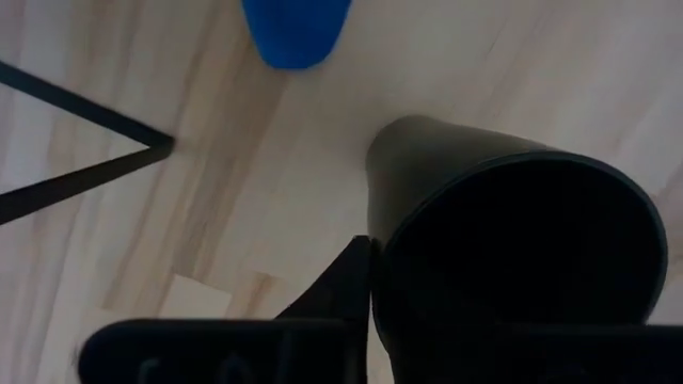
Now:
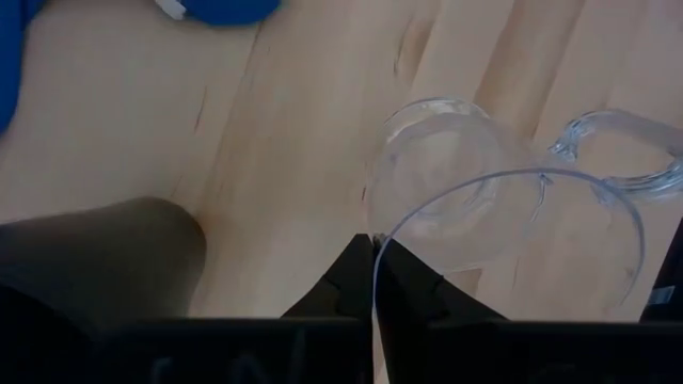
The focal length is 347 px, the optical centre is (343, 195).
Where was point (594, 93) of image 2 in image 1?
out of view
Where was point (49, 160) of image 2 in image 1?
[358, 78]
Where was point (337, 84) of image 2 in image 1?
[625, 25]
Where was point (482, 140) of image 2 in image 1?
out of view
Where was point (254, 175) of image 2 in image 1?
[521, 110]
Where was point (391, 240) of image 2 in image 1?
on the gripper
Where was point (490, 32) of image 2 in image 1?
out of view
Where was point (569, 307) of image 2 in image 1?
out of view
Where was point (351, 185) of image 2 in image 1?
[605, 129]
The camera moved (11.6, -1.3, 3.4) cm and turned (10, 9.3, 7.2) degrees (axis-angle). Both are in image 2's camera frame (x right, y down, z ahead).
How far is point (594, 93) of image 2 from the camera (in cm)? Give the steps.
In image 1: out of view, so can't triangulate
Depth by eye ≈ 23.0 cm
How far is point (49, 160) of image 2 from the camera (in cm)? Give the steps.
In image 1: (358, 78)
Lens distortion: small
Corrected for the turn = (358, 78) rotated by (-10, -9.3, -7.2) degrees = (291, 144)
Parallax in x = 291 - 49 = 242 px
Pixels from centre = 291 - 343 = -52 px
Depth = (focal length × move right - pixels from centre × move ahead) / parallax = (347 × 11.6 - (-52) × 3.4) / 242 = (4025.2 - (-176.8)) / 242 = 4202 / 242 = 17.4 cm
